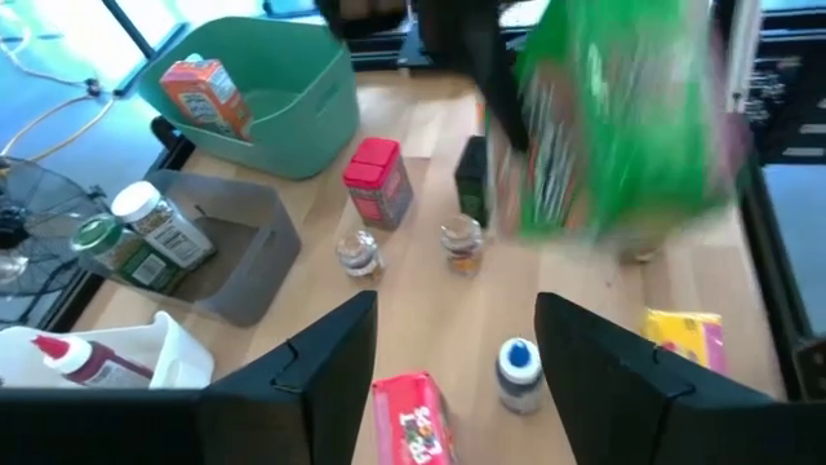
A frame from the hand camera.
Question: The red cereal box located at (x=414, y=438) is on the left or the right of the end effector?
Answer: left

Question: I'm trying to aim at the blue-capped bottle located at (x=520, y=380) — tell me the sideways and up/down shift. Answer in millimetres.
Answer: 58mm to the right, then 129mm down

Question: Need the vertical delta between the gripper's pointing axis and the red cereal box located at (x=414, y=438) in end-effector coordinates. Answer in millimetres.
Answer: 132mm down

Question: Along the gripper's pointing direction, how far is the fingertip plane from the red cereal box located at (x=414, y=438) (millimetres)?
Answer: 85mm

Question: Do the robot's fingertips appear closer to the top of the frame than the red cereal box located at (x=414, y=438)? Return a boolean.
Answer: true

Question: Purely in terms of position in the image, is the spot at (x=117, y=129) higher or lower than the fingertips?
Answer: higher

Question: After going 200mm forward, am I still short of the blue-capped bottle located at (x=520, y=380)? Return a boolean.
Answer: false

